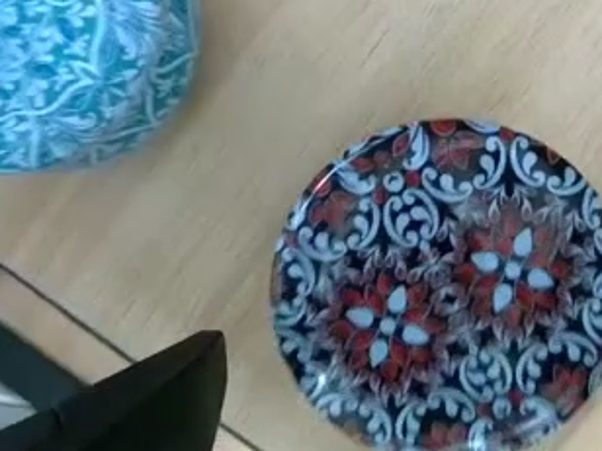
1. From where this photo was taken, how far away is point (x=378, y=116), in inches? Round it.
6
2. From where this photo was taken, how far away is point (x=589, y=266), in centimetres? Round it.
10
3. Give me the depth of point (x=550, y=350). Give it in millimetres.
102
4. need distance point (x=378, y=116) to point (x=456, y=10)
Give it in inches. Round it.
1
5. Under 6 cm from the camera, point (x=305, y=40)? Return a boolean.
false
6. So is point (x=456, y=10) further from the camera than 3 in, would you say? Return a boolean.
true
